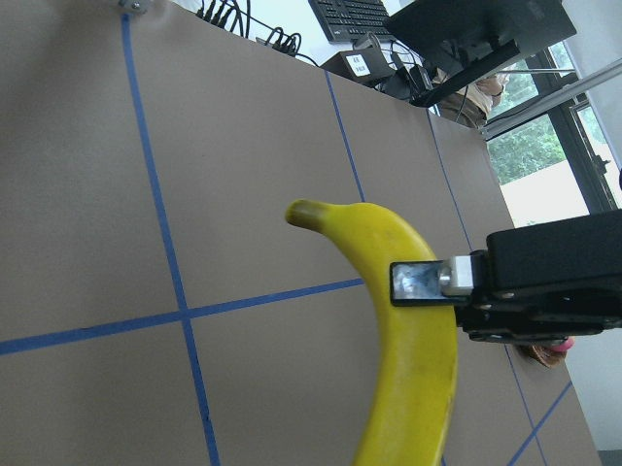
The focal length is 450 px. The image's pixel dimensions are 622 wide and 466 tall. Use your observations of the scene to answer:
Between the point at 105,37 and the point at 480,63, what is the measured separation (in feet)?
3.120

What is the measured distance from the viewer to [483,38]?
3.728ft

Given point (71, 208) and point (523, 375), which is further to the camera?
point (523, 375)

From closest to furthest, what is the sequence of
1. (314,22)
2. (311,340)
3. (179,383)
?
(179,383) < (311,340) < (314,22)

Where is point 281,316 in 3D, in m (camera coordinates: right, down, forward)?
(-0.036, 0.101, 0.553)

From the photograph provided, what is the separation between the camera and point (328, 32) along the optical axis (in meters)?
1.108

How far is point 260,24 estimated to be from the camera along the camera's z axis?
880 mm

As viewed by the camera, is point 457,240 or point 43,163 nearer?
point 43,163

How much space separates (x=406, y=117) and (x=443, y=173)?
6.61 inches

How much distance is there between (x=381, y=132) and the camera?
92.4 centimetres

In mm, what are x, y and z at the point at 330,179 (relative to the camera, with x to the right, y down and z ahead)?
(32, -91, 732)

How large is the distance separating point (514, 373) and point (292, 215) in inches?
36.49

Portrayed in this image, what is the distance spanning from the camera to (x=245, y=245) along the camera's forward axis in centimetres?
54.9

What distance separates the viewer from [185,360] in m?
0.442

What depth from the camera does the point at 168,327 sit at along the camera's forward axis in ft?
1.445

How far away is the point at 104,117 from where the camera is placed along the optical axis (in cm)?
46.5

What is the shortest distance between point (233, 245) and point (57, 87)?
0.240m

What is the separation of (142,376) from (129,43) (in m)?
0.372

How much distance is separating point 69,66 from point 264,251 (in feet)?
0.954

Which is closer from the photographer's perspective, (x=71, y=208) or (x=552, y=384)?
(x=71, y=208)

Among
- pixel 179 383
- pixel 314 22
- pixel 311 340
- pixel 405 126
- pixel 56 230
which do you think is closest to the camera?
pixel 56 230

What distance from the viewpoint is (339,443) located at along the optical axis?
0.554 metres

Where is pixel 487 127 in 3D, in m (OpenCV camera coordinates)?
(0.557, -0.339, 1.424)
